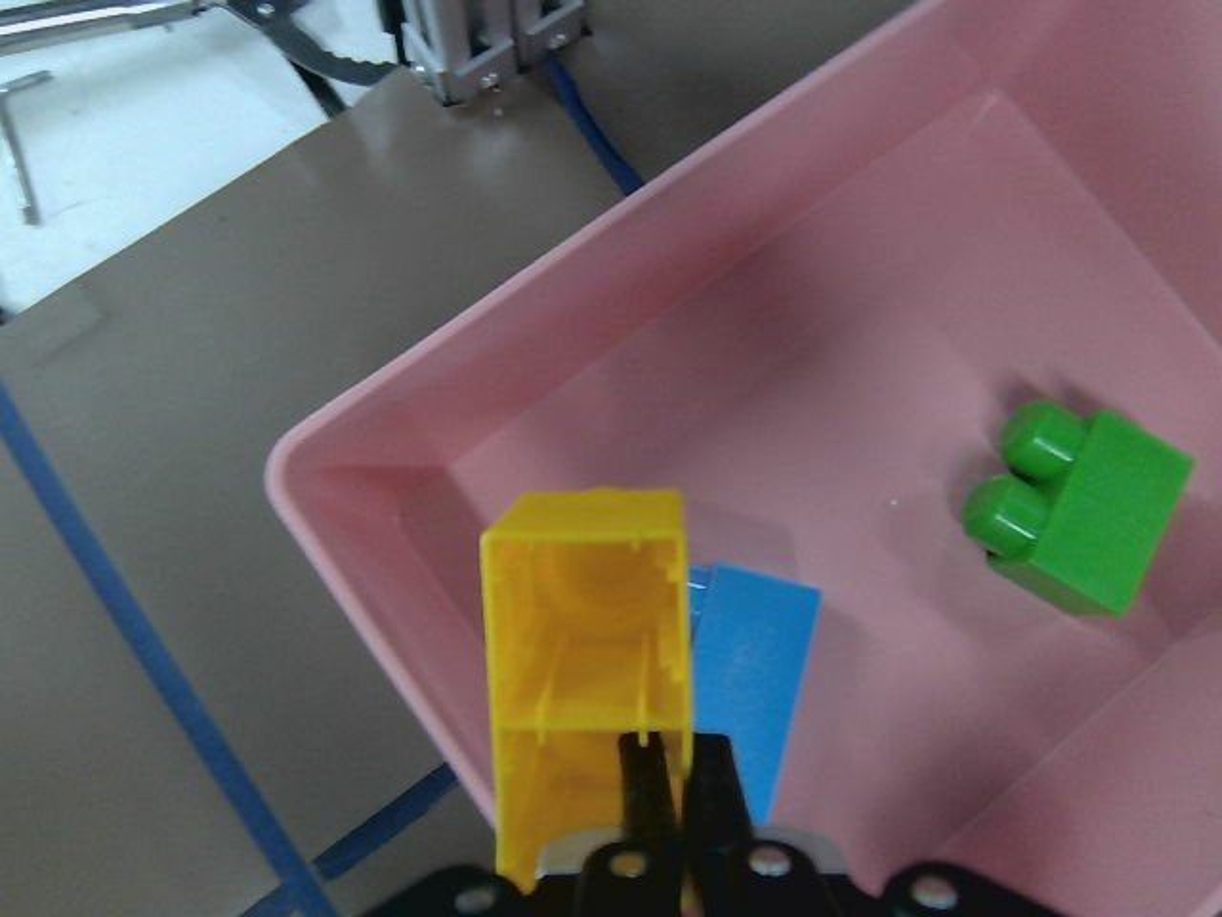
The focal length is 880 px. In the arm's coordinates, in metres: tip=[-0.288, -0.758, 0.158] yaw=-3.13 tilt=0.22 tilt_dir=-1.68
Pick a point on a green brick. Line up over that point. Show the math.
Green brick: at (1072, 524)
Where the gripper would land: (684, 778)
Offset right in the picture ≈ 0.140 m
Offset up in the picture ≈ 0.049 m
Picture right, in the arm's axes = (cos(yaw), sin(yaw)) = (cos(-3.13), sin(-3.13)) = (-1.000, -0.012)
Picture up, in the arm's axes = (-sin(yaw), cos(yaw)) = (0.012, -1.000)
Move = offset right × picture right + offset up × picture up = 0.140 × (-1.000, -0.012) + 0.049 × (0.012, -1.000) = (-0.139, -0.051) m
Goal = tip + move = (-0.288, -0.758) + (-0.139, -0.051) = (-0.427, -0.809) m
Distance to move = √((-0.139)² + (-0.051)²) = 0.148 m
Already lined up (within 0.02 m)? 0.148 ≥ 0.02, so no
